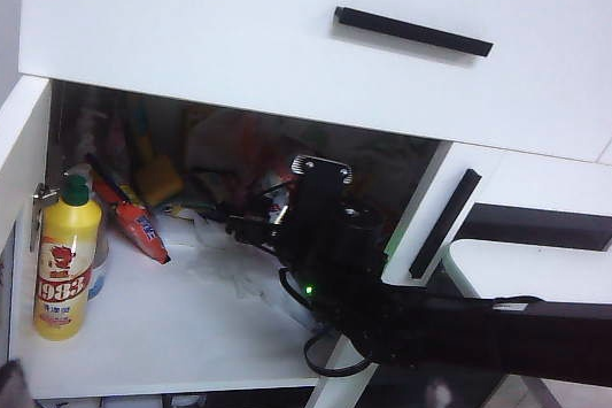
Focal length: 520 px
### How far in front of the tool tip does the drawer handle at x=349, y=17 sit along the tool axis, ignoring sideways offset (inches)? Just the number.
13.8

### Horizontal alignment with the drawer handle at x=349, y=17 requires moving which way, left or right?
right

